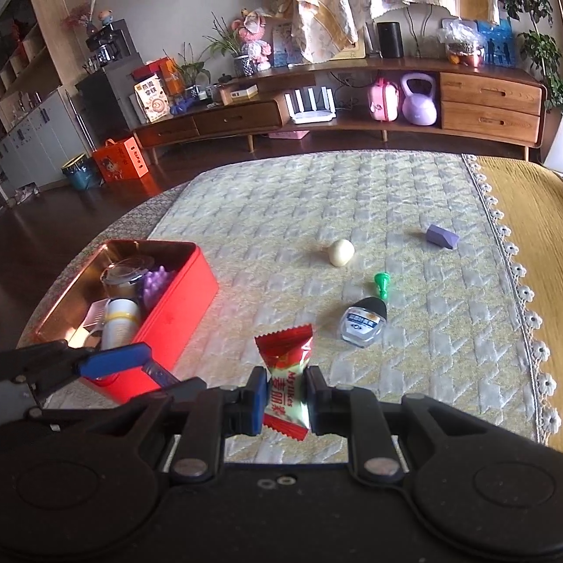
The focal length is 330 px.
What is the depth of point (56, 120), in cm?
205.5
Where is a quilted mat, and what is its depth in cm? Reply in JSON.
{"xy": [381, 210], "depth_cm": 41.1}
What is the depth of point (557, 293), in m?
0.263
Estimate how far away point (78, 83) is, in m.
1.669
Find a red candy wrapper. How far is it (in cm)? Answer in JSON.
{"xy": [287, 384], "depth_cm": 14.0}
